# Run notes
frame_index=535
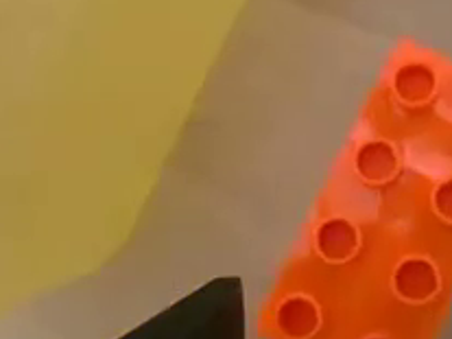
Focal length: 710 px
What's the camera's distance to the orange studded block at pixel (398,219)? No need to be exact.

about 12 centimetres

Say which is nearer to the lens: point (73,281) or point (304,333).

point (304,333)

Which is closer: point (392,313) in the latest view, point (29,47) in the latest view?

point (392,313) in the latest view

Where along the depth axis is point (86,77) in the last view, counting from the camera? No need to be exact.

about 17 centimetres

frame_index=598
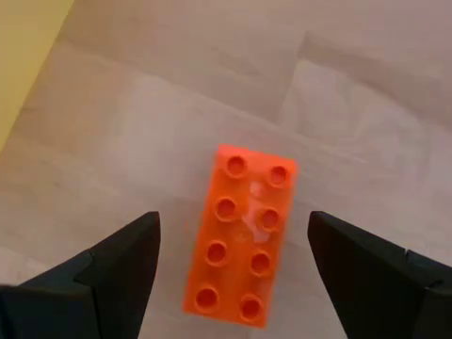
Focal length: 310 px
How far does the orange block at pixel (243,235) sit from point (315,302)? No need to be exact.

about 5 centimetres

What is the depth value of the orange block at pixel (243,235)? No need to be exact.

about 11 centimetres

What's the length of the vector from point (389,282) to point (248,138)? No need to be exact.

about 8 centimetres

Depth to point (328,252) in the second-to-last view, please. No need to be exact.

about 13 centimetres

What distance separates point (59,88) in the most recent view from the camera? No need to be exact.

about 13 centimetres

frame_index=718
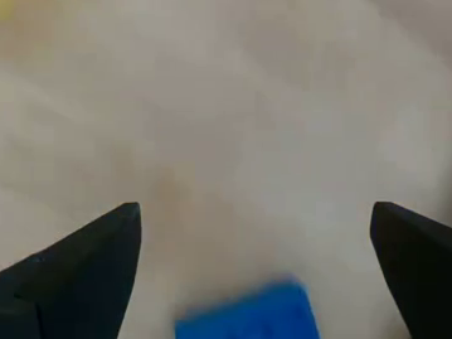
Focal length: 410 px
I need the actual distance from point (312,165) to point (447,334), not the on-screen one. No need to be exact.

about 14 centimetres

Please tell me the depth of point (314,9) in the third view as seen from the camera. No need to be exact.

about 21 centimetres

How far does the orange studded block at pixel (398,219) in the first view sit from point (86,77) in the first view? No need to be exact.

about 8 centimetres

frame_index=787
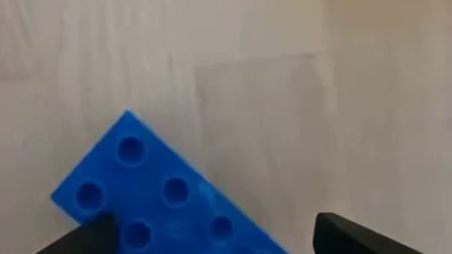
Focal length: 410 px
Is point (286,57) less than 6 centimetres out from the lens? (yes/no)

no

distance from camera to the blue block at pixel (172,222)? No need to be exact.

about 11 centimetres

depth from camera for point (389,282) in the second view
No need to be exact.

about 7 centimetres

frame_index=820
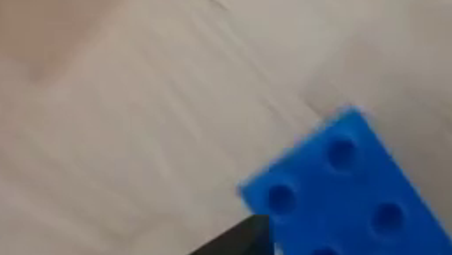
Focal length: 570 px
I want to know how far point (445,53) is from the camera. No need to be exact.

about 13 centimetres

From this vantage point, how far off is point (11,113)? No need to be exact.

about 17 centimetres

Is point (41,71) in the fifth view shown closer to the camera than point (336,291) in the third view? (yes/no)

yes

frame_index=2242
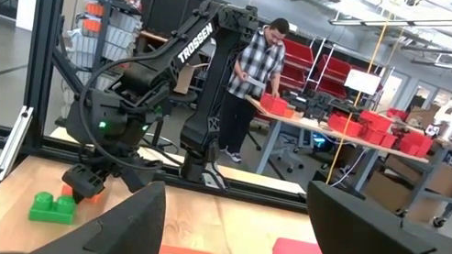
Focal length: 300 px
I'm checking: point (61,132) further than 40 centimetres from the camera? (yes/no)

yes

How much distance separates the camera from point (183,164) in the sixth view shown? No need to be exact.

about 71 centimetres

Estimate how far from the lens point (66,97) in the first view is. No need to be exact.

about 17 centimetres

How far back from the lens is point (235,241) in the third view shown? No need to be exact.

about 20 centimetres

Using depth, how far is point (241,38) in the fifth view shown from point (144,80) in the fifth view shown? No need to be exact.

about 3 centimetres

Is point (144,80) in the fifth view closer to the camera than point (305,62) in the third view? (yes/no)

yes

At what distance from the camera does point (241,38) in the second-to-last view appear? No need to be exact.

about 15 centimetres

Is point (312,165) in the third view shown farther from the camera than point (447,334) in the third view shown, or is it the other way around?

point (312,165) in the third view shown

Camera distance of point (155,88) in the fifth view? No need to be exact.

about 16 centimetres

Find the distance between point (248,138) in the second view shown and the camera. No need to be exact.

about 14 centimetres

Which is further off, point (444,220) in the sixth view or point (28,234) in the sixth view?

point (444,220) in the sixth view

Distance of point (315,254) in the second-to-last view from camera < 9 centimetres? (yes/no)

no

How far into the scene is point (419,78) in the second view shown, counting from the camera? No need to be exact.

about 14 centimetres

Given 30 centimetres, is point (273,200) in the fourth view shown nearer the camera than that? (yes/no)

yes

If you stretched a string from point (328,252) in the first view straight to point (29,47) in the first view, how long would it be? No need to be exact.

about 9 centimetres

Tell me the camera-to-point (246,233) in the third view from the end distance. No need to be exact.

about 11 centimetres

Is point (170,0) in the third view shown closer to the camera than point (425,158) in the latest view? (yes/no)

yes

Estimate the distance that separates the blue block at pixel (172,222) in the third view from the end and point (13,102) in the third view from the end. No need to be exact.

about 6 centimetres

